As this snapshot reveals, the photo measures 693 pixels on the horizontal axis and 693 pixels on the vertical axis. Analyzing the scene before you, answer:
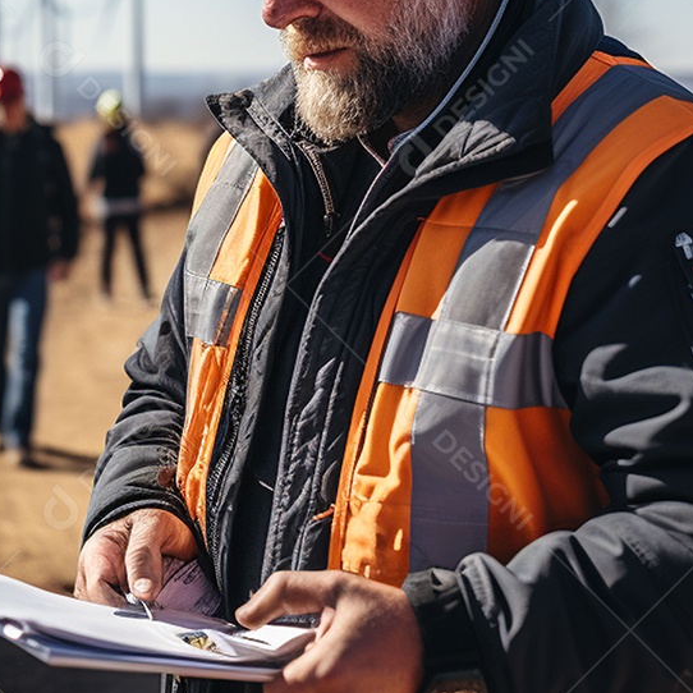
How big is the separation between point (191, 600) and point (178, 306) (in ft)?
1.80

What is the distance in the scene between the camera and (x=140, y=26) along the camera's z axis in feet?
95.0

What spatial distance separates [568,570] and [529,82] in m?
0.63

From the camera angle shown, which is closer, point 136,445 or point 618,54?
point 618,54

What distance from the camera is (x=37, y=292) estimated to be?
7.90 metres

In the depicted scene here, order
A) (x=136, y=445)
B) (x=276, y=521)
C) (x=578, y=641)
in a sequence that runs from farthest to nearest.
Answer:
(x=136, y=445)
(x=276, y=521)
(x=578, y=641)

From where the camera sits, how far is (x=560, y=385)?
154 cm

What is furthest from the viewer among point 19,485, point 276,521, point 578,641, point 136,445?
point 19,485

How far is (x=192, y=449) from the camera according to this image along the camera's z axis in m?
2.02

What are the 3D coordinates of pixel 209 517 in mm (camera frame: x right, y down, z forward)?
(-216, 267, 1968)

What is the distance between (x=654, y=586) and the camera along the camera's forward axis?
1.39 meters

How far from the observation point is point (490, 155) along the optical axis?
1576 millimetres

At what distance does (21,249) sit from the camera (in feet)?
25.6

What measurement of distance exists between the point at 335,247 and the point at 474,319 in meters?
0.39

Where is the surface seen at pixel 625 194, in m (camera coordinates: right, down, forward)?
(0.33, -0.18, 1.50)

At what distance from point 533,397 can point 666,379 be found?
0.59 feet

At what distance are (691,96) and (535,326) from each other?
1.33 feet

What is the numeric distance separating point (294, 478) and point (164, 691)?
634 millimetres

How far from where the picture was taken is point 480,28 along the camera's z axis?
1887mm

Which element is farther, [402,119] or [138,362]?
[138,362]

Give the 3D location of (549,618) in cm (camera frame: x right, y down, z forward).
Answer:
(22, 30, 141)

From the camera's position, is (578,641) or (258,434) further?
(258,434)

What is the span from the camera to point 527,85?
1628mm
